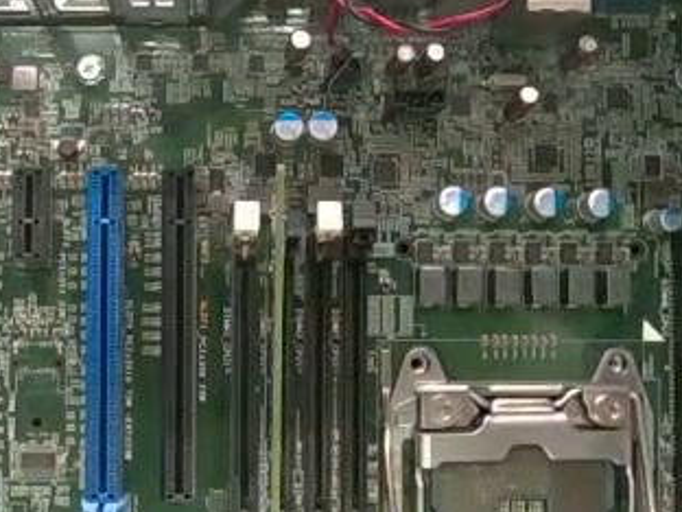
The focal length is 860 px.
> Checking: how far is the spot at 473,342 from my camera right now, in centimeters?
24.9
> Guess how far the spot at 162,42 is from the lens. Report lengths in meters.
0.245
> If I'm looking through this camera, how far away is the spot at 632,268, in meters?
0.258
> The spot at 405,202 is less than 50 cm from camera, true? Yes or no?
yes
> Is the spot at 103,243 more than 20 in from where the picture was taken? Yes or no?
no
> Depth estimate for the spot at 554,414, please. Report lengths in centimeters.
24.5
